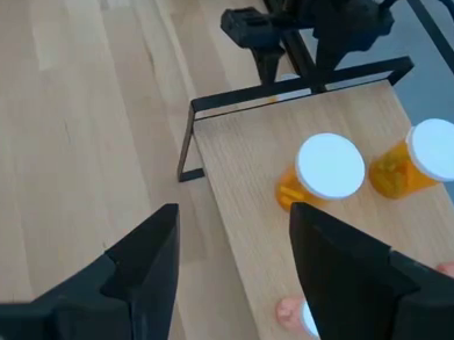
False or true: from the camera, it is false that the white cap at x=329, y=163 is left of the bottle at x=430, y=159?
Answer: false
Does the right half of the photo contain less or more of the bottle at x=430, y=159 than the left half?
Answer: more
To push the white cap at x=329, y=163 off the nearer of the photo's left and right edges, which side of it do I poke, left or right?
Answer: left
